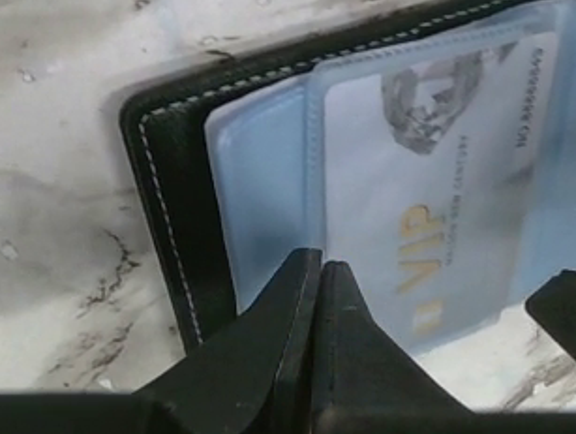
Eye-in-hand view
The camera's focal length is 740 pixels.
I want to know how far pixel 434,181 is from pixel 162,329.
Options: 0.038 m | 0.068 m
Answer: 0.068 m
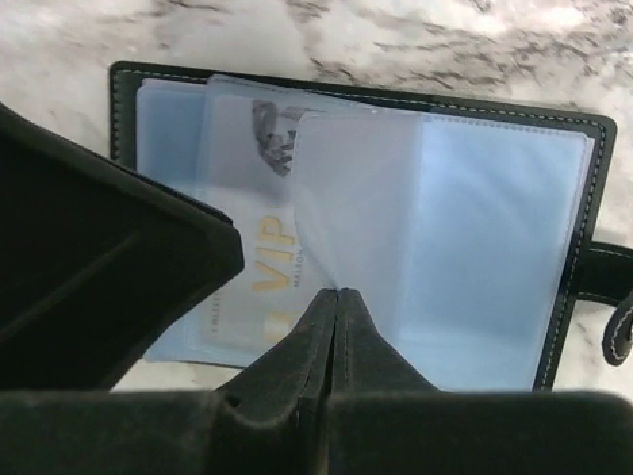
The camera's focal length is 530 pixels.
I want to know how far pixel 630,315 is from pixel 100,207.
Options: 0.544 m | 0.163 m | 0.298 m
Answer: 0.163 m
